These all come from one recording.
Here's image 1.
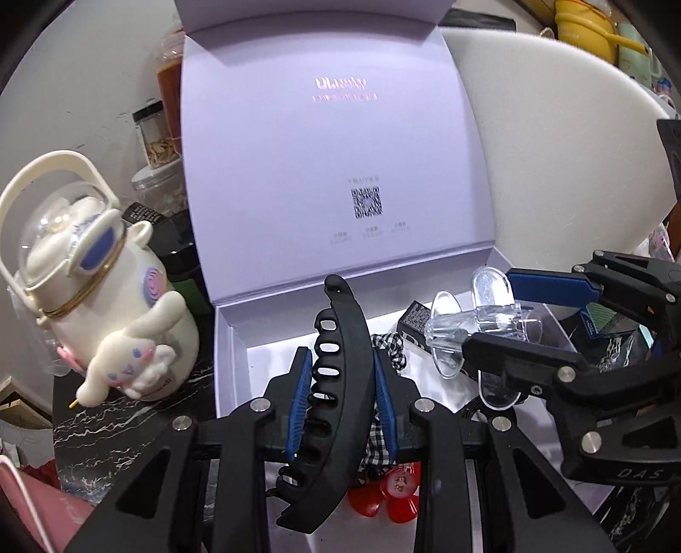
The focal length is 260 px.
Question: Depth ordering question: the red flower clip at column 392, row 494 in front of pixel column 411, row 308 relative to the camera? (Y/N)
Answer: Y

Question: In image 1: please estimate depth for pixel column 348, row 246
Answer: about 166 mm

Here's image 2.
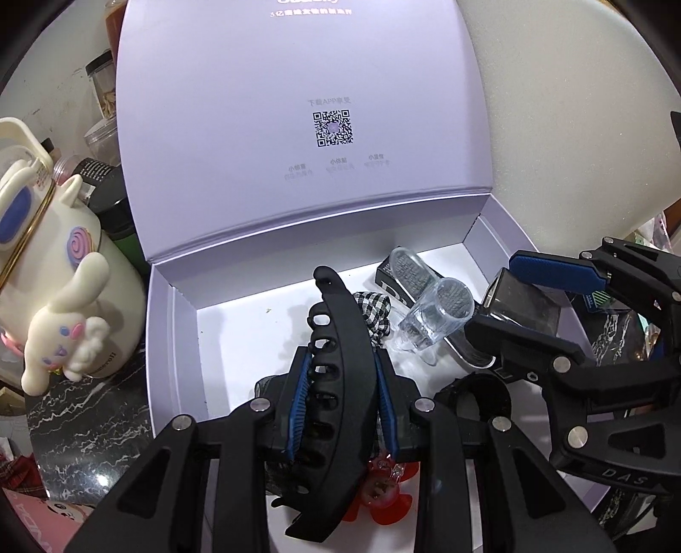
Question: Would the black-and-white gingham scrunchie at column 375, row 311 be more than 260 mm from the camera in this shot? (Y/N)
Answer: N

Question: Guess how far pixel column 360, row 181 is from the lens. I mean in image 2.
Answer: about 129 mm

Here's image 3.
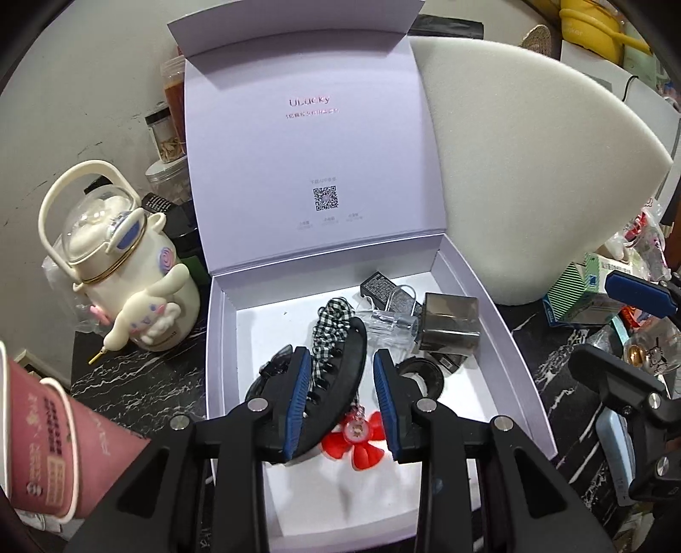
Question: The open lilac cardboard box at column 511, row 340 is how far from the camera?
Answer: about 164 mm

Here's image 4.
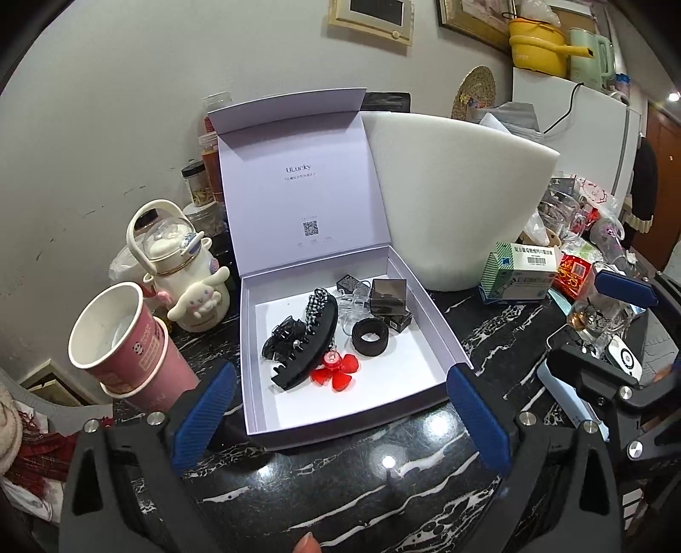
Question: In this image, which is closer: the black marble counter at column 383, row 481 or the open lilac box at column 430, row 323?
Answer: the black marble counter

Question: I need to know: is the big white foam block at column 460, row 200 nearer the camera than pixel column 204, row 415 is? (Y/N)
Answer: N

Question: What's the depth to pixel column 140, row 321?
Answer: about 145 mm

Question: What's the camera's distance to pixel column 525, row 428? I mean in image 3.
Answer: about 142 mm

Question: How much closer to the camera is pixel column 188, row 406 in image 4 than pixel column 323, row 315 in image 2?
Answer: 53 mm

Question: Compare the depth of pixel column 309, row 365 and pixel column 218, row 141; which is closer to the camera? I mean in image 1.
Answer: pixel column 309, row 365

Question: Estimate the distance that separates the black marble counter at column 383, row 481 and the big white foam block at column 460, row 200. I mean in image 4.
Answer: about 331 mm

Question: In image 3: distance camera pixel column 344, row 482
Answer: about 156 mm

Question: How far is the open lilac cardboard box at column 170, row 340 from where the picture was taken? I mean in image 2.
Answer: about 115 mm

